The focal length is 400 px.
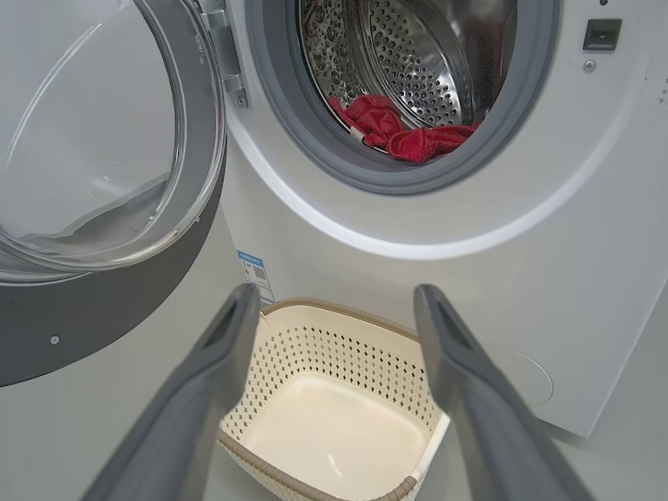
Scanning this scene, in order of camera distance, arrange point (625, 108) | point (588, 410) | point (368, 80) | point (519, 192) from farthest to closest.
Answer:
point (368, 80) > point (588, 410) > point (519, 192) > point (625, 108)

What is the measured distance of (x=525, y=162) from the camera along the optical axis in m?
0.376

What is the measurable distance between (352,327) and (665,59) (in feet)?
1.347

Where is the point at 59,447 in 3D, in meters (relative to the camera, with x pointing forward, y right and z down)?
(0.556, -0.419, 0.299)

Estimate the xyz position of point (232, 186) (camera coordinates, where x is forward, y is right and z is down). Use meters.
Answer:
(0.601, -0.153, -0.096)

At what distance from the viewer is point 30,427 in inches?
23.29

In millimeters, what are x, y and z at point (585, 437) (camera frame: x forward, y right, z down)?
(484, 319, 235)

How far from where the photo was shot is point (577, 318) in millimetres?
405

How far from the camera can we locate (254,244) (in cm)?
65.0

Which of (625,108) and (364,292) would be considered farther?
(364,292)

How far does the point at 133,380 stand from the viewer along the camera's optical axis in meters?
0.662

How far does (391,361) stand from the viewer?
536 millimetres

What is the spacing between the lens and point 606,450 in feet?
1.613

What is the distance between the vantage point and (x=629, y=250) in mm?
346

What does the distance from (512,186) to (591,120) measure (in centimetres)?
8.3

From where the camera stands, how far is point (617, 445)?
19.53 inches

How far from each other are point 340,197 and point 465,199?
0.162m

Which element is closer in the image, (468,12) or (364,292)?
(364,292)

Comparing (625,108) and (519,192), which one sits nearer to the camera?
(625,108)

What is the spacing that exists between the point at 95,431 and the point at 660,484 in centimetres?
77.8

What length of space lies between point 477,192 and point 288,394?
1.307ft

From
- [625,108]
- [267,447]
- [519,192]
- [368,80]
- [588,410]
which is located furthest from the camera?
[368,80]

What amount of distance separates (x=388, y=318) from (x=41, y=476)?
0.550 metres
